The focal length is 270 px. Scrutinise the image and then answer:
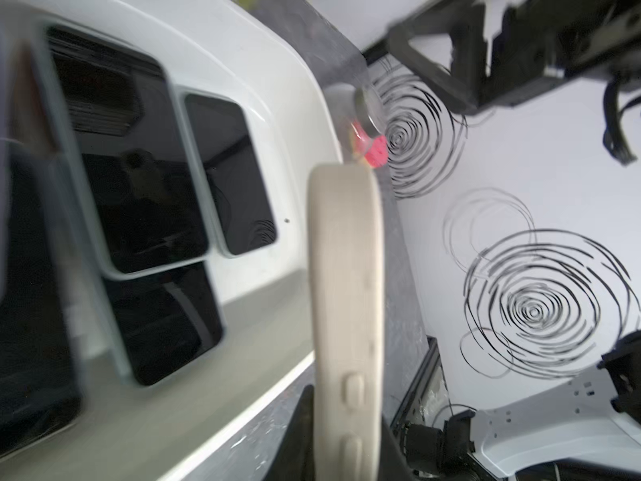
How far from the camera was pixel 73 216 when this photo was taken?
6.52 inches

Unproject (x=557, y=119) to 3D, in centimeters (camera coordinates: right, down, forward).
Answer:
(47.5, -22.6, 51.2)

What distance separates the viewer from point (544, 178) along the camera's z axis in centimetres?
53.5

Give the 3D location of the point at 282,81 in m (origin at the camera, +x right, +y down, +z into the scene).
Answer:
(-0.040, -0.162, 0.297)

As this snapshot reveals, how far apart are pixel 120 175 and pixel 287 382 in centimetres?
17.0

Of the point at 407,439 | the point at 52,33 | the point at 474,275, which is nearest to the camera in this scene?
the point at 52,33

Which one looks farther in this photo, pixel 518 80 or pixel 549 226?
pixel 549 226

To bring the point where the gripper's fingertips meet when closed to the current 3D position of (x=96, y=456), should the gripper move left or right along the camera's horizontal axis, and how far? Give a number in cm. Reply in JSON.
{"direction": "left", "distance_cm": 12.2}

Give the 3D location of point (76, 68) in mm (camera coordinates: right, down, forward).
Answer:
(-147, -98, 173)

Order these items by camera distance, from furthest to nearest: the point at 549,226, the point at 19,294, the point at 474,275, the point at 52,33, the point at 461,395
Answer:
the point at 461,395 → the point at 474,275 → the point at 549,226 → the point at 52,33 → the point at 19,294

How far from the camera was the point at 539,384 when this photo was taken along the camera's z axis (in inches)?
23.09

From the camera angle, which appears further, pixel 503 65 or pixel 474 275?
pixel 474 275

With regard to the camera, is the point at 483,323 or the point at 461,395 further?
the point at 461,395

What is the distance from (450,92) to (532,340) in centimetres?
63.8

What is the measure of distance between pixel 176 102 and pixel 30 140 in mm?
92

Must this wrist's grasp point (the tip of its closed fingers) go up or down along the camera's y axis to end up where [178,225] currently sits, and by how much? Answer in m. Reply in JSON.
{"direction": "up", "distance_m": 0.061}

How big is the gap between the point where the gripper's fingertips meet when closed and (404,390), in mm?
498

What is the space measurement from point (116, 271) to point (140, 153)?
77 millimetres

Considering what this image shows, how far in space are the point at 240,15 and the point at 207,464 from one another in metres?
0.344

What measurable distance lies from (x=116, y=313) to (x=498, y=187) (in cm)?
68.8

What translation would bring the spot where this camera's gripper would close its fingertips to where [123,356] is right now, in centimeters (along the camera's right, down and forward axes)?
(-12.7, 1.6, 7.9)

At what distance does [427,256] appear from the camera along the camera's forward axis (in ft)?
2.274

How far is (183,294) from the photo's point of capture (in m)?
0.205

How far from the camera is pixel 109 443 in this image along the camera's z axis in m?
0.154

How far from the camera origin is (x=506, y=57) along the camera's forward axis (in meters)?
0.183

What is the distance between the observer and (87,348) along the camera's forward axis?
164 millimetres

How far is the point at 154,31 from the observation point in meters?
0.215
